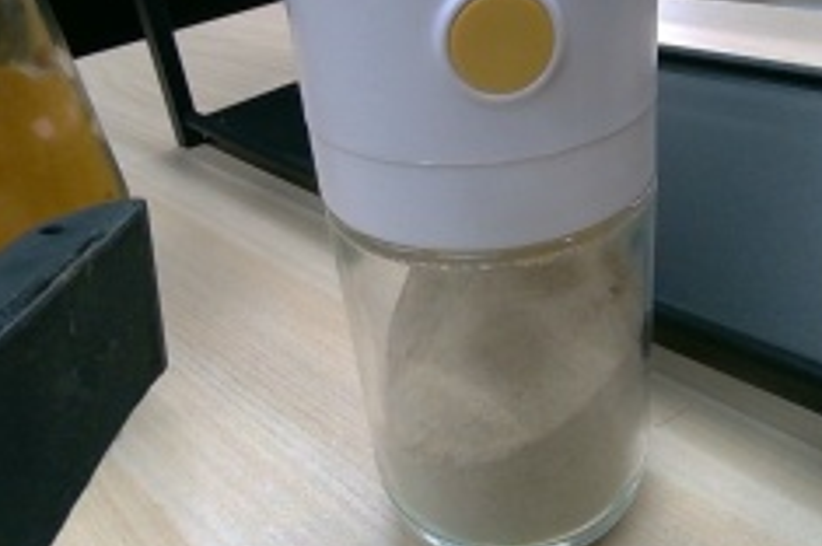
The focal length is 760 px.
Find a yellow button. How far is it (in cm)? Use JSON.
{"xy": [501, 40], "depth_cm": 11.1}
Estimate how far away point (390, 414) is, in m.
0.160
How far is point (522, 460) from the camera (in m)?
0.154
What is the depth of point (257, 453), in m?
0.210
